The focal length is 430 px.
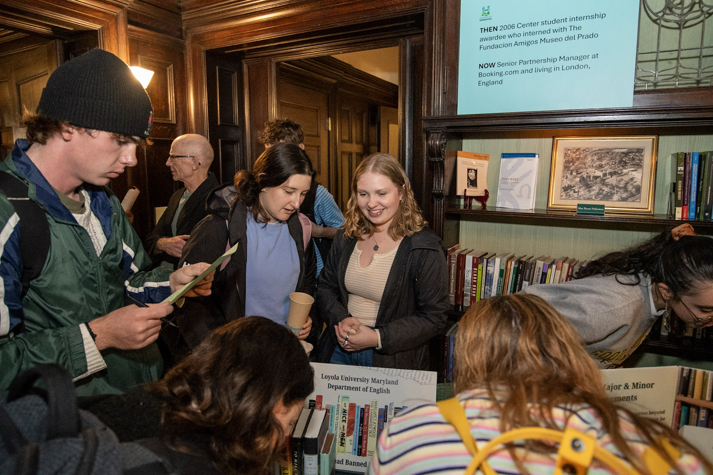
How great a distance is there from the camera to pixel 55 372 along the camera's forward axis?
501mm

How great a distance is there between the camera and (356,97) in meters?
4.42

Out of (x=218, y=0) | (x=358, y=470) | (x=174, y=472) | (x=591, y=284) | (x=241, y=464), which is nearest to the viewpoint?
(x=174, y=472)

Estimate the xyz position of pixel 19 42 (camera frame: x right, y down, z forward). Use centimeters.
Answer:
(-249, -144, 313)

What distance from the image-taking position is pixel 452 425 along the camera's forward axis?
72cm

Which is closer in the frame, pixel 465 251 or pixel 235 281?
pixel 235 281

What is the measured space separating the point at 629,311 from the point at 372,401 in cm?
94

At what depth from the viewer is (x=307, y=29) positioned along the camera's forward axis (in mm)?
2590

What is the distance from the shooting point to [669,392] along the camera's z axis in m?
1.27

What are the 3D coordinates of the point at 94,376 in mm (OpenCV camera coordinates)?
(-767, 407, 1244)

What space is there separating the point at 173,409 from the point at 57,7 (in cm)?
262

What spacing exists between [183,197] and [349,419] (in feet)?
6.53

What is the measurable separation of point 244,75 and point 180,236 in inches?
57.2

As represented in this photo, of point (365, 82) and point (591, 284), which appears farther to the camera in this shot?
point (365, 82)

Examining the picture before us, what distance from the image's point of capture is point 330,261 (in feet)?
6.59

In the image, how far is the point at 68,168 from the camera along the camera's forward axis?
3.78ft

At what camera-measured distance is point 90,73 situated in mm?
1110

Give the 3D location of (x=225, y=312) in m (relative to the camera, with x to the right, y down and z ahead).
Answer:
(-0.54, 0.31, 1.75)

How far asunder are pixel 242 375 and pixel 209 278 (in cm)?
75

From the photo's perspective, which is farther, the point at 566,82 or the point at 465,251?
the point at 465,251

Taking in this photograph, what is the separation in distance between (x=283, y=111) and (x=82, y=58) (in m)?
2.35

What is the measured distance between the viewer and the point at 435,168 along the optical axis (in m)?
2.16

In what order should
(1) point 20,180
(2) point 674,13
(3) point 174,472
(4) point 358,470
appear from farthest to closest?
(2) point 674,13 → (4) point 358,470 → (1) point 20,180 → (3) point 174,472
